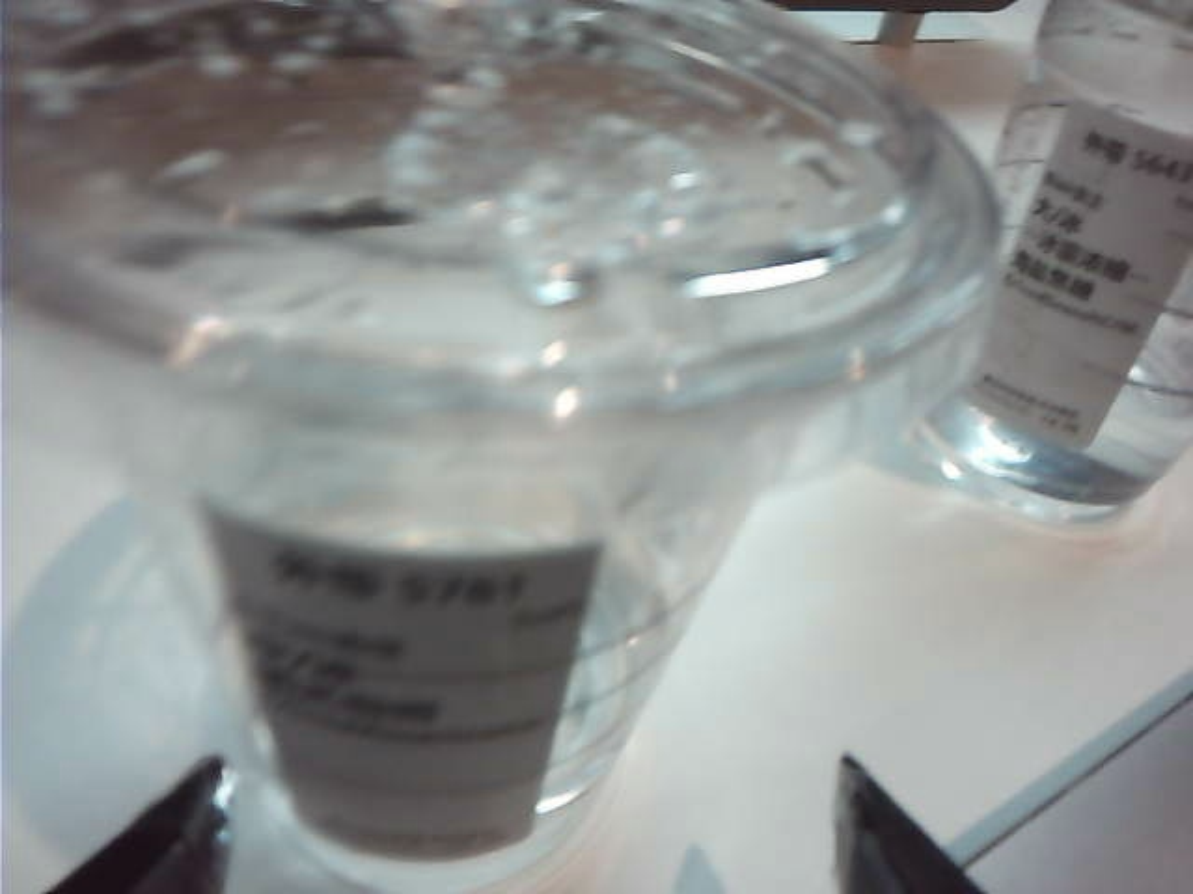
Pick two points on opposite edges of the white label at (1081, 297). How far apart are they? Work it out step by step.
Real span ≈ 7.0 cm
Opposite edges: (1029, 429), (1149, 128)
Span in the image = √((1149 − 1029)² + (429 − 128)²) = 324 px
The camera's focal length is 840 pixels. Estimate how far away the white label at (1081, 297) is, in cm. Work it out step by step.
Depth = focal length × real span ÷ span in the image = 840 × 7.0 ÷ 324 = 18.1 cm
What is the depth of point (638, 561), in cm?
18.8
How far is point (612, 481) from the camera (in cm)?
20.6
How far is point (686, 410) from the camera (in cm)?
23.1
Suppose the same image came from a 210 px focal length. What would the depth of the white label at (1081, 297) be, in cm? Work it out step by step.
Depth = focal length × real span ÷ span in the image = 210 × 7.0 ÷ 324 = 4.5 cm
